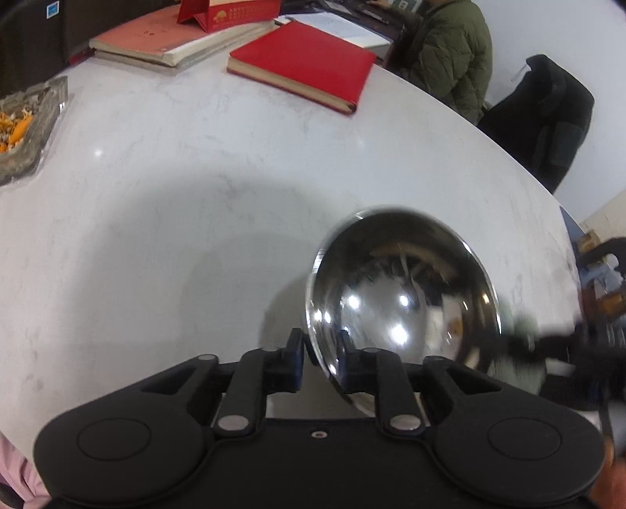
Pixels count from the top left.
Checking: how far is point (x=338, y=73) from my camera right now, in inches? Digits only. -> 13.4
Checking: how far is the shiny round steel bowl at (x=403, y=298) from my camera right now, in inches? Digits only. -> 7.2
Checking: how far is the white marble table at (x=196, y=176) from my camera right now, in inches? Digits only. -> 8.6
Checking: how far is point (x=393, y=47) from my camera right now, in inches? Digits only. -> 26.6
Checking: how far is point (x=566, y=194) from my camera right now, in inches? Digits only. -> 62.4
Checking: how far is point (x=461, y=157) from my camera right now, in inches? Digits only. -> 15.2
